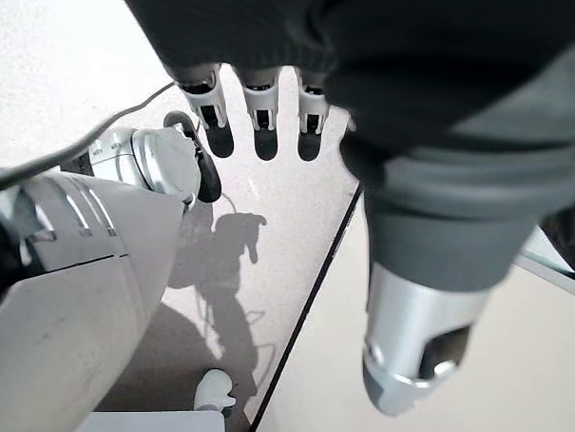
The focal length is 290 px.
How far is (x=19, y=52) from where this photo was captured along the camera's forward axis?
52.0cm

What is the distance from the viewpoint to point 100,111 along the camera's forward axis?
577 mm

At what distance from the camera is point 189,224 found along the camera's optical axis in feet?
2.25

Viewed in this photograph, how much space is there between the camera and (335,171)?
2.479 feet

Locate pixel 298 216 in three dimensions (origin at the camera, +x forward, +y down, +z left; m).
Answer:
(0.753, 0.001, -0.028)

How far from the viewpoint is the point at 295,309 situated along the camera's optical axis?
0.81m

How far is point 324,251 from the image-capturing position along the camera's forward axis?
0.79 metres

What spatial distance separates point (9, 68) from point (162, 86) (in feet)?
0.82

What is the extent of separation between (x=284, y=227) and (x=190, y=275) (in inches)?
10.46

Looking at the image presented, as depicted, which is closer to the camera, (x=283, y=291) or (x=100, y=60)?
(x=100, y=60)

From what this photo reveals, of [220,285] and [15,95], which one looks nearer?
[15,95]

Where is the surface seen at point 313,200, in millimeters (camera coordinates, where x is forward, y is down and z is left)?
(754, -40, -64)

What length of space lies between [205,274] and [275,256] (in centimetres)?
18.3

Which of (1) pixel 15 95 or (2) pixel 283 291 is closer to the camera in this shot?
(1) pixel 15 95

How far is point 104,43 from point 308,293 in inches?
27.81

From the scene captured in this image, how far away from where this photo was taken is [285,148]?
2.318ft

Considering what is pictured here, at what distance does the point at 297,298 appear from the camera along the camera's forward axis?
0.80 m

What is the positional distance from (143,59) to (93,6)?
0.11 m

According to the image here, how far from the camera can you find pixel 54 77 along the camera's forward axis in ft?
1.78

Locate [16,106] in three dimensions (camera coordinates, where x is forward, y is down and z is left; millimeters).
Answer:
(535, -197, 491)

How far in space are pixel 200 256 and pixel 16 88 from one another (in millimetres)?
457
